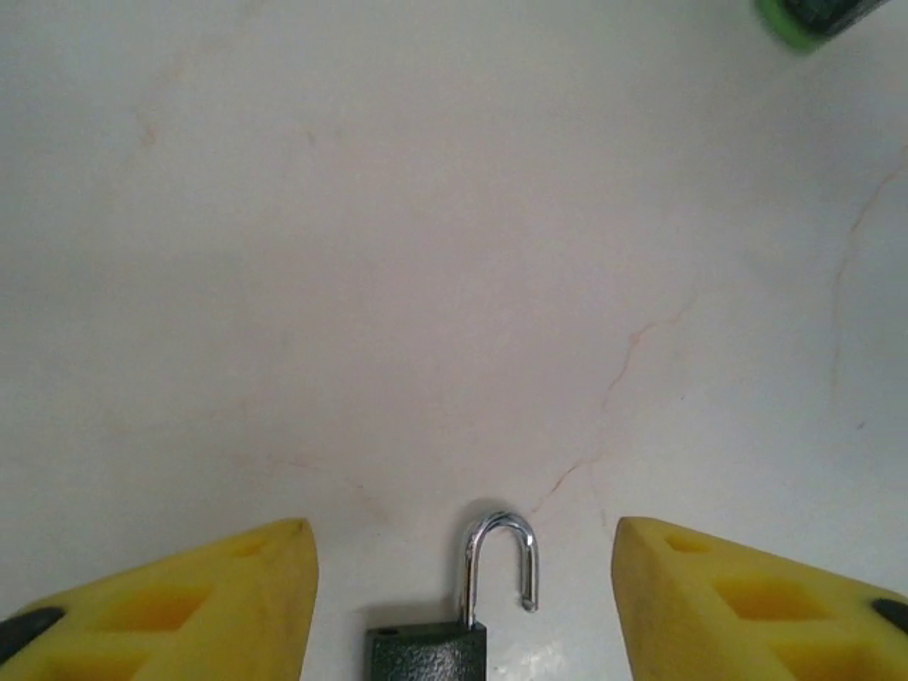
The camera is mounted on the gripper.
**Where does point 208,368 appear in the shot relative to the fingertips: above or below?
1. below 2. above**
2

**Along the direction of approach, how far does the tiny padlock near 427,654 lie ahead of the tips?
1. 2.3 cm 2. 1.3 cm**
1

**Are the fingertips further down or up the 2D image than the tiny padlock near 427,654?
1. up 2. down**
1

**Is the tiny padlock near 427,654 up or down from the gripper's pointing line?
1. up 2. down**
2

